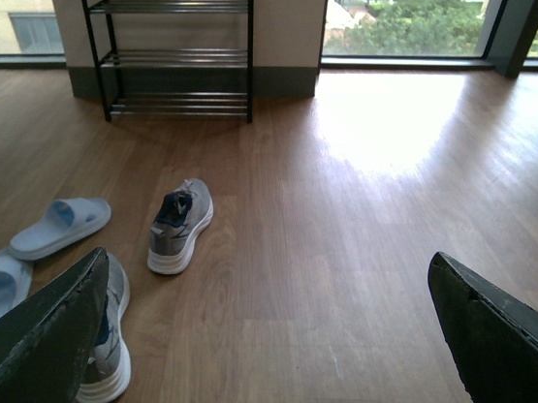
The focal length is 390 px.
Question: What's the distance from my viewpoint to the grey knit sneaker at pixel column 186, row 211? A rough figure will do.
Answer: 29 inches

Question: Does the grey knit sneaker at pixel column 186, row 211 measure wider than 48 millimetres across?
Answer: yes

